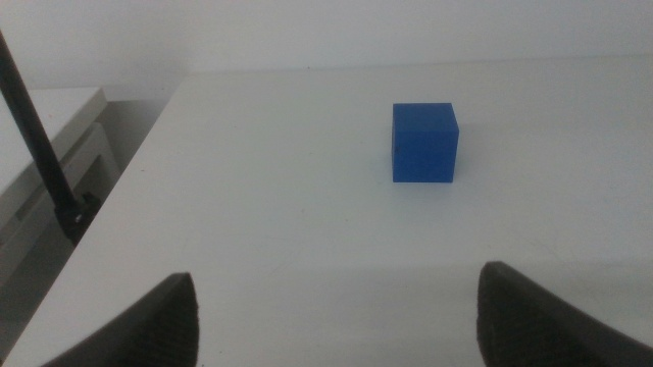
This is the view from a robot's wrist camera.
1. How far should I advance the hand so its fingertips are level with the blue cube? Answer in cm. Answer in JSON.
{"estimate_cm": 24.7}
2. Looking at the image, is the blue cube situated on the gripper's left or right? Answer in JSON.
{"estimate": "right"}
